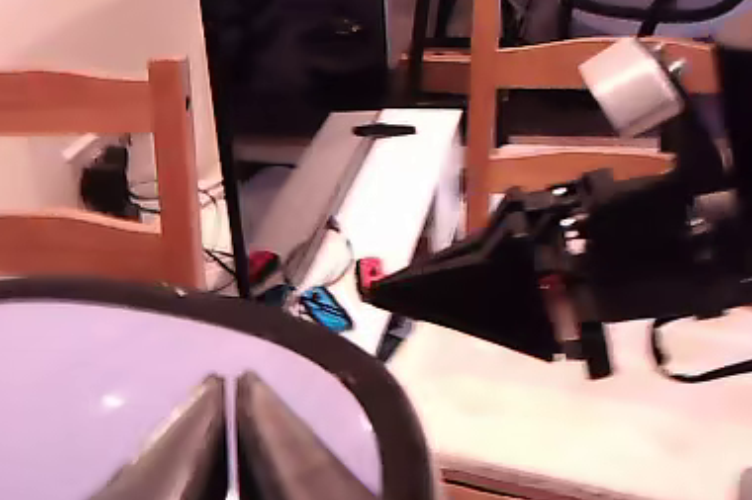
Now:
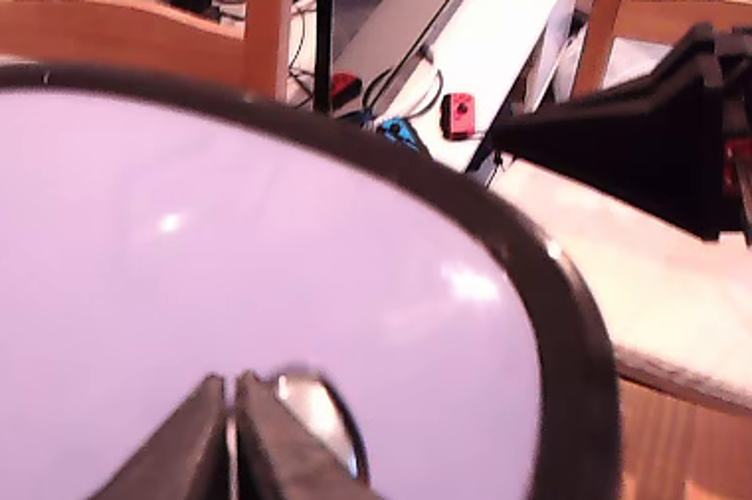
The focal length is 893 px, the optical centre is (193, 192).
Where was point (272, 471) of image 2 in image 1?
on the gripper
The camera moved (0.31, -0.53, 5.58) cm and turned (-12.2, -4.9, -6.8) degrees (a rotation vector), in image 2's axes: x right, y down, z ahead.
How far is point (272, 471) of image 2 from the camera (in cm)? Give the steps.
Same point in image 1: it moves with the camera, so can't triangulate
Depth: about 9.8 cm
